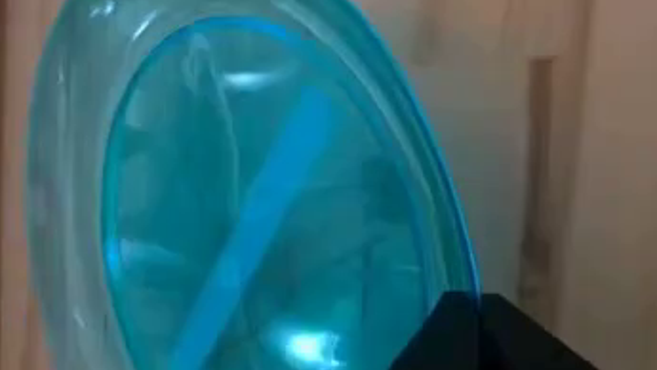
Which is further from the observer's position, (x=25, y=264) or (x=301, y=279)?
(x=25, y=264)

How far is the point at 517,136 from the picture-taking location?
0.361 feet

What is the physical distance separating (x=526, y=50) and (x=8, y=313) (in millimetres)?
217

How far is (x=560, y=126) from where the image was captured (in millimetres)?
105

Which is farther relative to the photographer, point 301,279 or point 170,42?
point 170,42

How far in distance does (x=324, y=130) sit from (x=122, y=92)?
0.064 m

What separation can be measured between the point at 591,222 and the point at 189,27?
103 millimetres

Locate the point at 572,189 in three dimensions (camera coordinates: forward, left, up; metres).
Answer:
(0.103, -0.043, -0.001)

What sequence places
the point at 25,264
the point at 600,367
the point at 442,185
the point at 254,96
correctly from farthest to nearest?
1. the point at 25,264
2. the point at 254,96
3. the point at 442,185
4. the point at 600,367

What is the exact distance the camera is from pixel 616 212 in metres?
0.097

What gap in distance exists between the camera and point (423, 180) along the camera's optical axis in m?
0.120

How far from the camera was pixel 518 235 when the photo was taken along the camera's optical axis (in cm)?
11.0

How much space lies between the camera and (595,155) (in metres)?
0.100

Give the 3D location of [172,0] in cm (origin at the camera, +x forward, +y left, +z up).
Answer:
(15.6, 3.6, 4.3)

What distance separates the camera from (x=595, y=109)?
0.100m

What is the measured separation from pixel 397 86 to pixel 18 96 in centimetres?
17.5

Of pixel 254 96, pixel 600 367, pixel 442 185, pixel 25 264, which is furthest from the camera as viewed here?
pixel 25 264

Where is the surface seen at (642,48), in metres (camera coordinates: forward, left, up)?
(0.096, -0.051, 0.023)

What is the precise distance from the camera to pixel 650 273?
93 millimetres

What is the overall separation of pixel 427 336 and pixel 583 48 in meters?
0.058

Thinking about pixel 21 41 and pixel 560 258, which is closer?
pixel 560 258

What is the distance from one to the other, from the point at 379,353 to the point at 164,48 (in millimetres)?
91

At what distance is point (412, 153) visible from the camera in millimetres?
122
